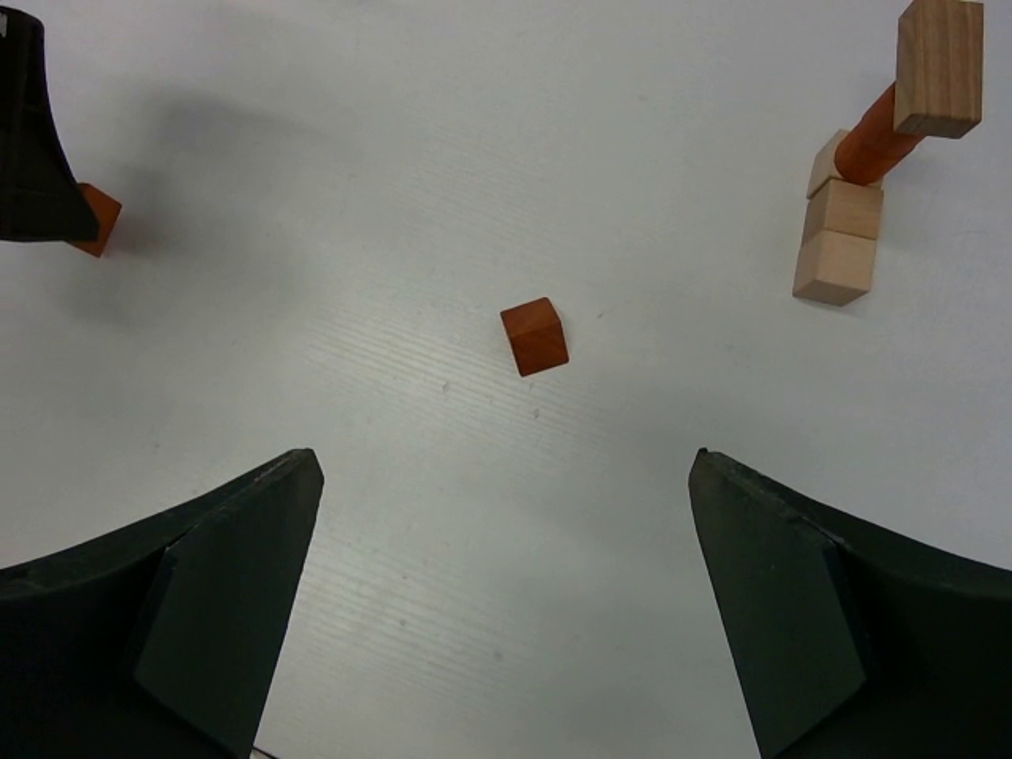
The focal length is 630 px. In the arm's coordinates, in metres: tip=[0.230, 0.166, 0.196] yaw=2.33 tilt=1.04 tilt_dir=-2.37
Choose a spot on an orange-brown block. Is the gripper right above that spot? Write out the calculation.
Orange-brown block: at (532, 324)
Going straight down, the gripper lands at: (515, 479)
Gap right in the picture: about 0.009 m
Gap up in the picture: about 0.084 m
Picture right, in the arm's axes = (cos(yaw), sin(yaw)) = (cos(2.33), sin(2.33)) = (-0.688, 0.725)
Picture up, in the arm's axes = (-sin(yaw), cos(yaw)) = (-0.725, -0.688)
Move = gap right * picture right + gap up * picture up = 0.009 * (-0.688, 0.725) + 0.084 * (-0.725, -0.688) = (-0.067, -0.051) m
Goal = tip + move = (0.230, 0.166) + (-0.067, -0.051) = (0.163, 0.115) m
Distance to move = sqrt((-0.067)^2 + (-0.051)^2) = 0.084 m
Lined up (within 0.02 m)? 0.084 >= 0.02, so no
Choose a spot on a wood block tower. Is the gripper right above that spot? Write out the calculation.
Wood block tower: at (933, 98)
Going straight down, the gripper lands at: (515, 479)
Gap right in the picture: about 0.183 m
Gap up in the picture: about 0.160 m
Picture right, in the arm's axes = (cos(yaw), sin(yaw)) = (cos(2.33), sin(2.33)) = (-0.688, 0.725)
Picture up, in the arm's axes = (-sin(yaw), cos(yaw)) = (-0.725, -0.688)
Move = gap right * picture right + gap up * picture up = 0.183 * (-0.688, 0.725) + 0.160 * (-0.725, -0.688) = (-0.242, 0.023) m
Goal = tip + move = (0.230, 0.166) + (-0.242, 0.023) = (-0.012, 0.189) m
Distance to move = sqrt((-0.242)^2 + 0.023^2) = 0.243 m
Lined up (within 0.02 m)? 0.243 >= 0.02, so no
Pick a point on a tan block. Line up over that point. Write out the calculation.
Tan block: at (834, 260)
Going straight down, the gripper lands at: (515, 479)
Gap right in the picture: about 0.171 m
Gap up in the picture: about 0.115 m
Picture right, in the arm's axes = (cos(yaw), sin(yaw)) = (cos(2.33), sin(2.33)) = (-0.688, 0.725)
Picture up, in the arm's axes = (-sin(yaw), cos(yaw)) = (-0.725, -0.688)
Move = gap right * picture right + gap up * picture up = 0.171 * (-0.688, 0.725) + 0.115 * (-0.725, -0.688) = (-0.201, 0.045) m
Goal = tip + move = (0.230, 0.166) + (-0.201, 0.045) = (0.029, 0.211) m
Distance to move = sqrt((-0.201)^2 + 0.045^2) = 0.206 m
Lined up before moving (within 0.02 m)? 0.206 >= 0.02, so no
